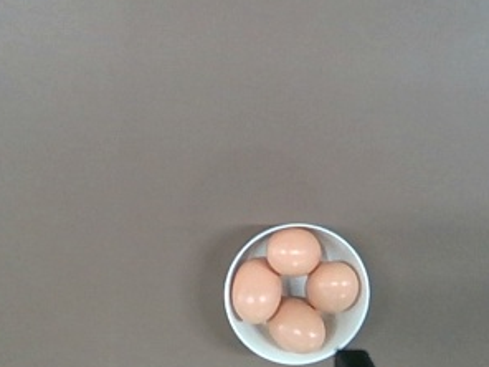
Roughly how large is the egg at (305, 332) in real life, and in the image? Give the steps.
True size ~ 4.4 cm
Edges: (276, 312), (321, 343)
Size in pixels = sqrt((321 - 276)**2 + (343 - 312)**2) = 55 px
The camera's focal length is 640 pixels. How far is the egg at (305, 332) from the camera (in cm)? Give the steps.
Depth = focal length * true size / size in pixels = 640 * 4.4 / 55 = 51.2 cm
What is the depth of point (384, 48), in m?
0.552
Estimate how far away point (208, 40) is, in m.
0.551
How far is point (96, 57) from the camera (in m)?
0.552
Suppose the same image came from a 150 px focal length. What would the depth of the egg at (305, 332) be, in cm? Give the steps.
Depth = focal length * true size / size in pixels = 150 * 4.4 / 55 = 12.0 cm
